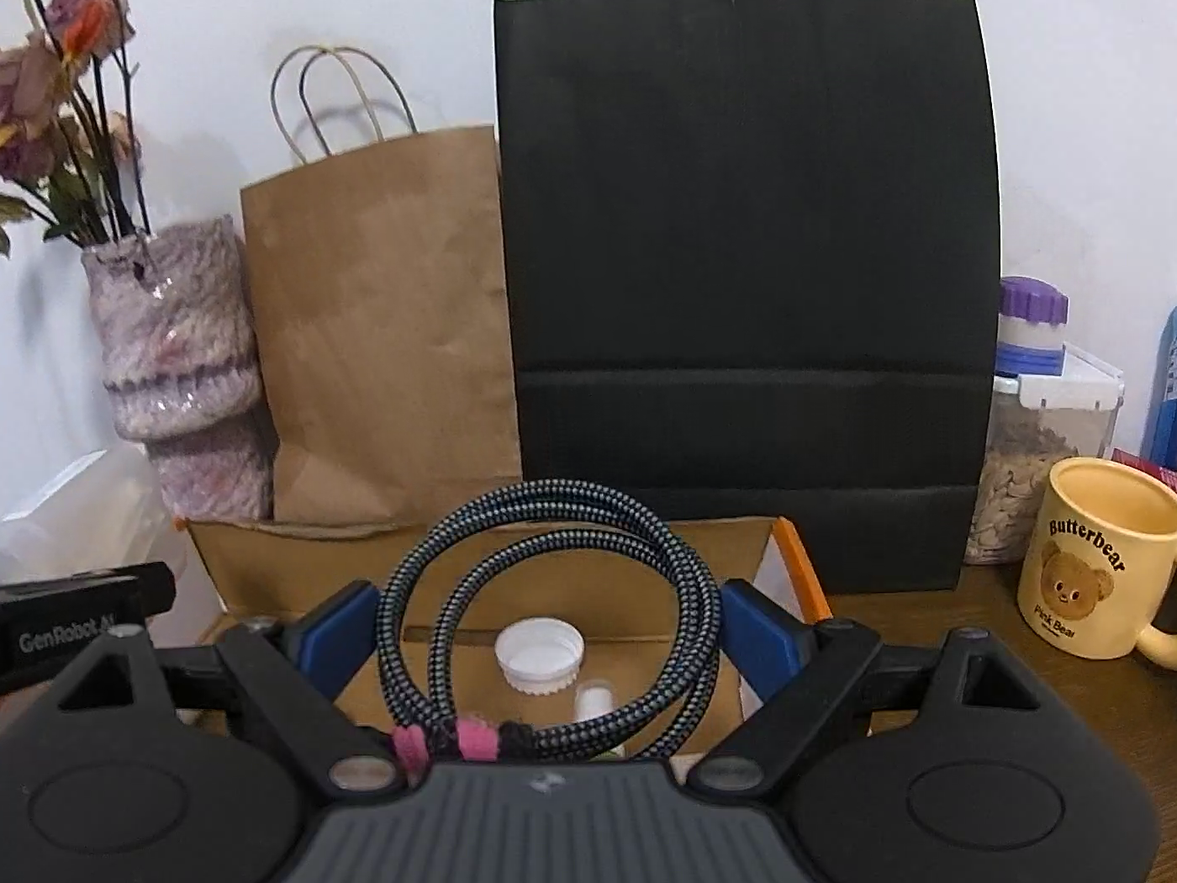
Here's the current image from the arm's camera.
Q1. What's the distance to the white cap at pixel [540, 652] from the camera position? A rough figure will do.
A1. 11 inches.

Q2. Give me the range from the camera to the mug at pixel [1078, 557]. A rough figure will do.
A2. 9 inches.

Q3. For the white cap at pixel [540, 652], is its width over 2.5 inches? Answer yes or no.
A3. No.

Q4. the depth at the cardboard box at pixel [279, 569]? A rough figure will do.
A4. 13 inches.

